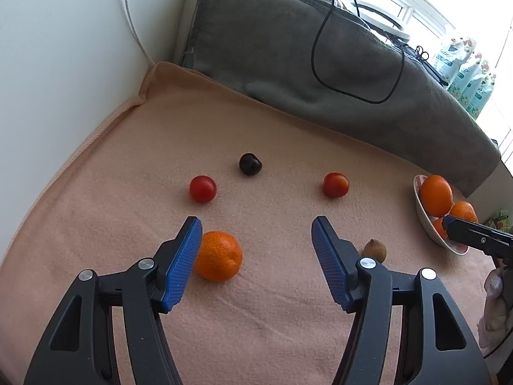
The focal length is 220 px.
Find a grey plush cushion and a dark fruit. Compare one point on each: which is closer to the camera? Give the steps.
Grey plush cushion: pixel (252, 35), depth ≈ 29.4 cm
Dark fruit: pixel (250, 165), depth ≈ 23.5 cm
Comparison: 23.5 < 29.4
Answer: dark fruit
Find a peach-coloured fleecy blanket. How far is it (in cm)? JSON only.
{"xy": [270, 328], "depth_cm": 12.9}
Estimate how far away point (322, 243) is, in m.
0.099
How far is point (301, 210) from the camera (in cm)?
23.1
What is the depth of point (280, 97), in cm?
34.2
